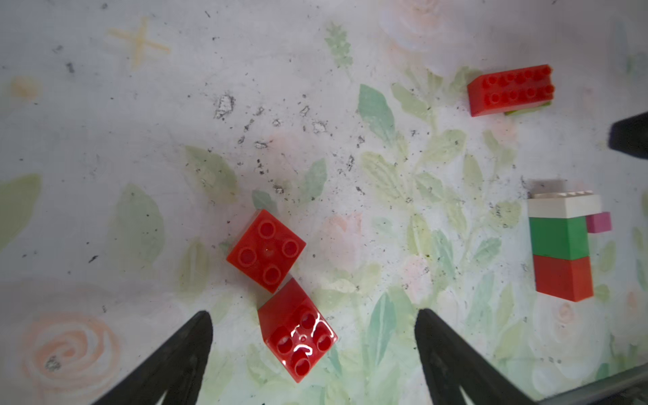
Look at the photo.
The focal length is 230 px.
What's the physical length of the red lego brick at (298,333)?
1.8 in
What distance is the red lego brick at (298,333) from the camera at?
5.0 in
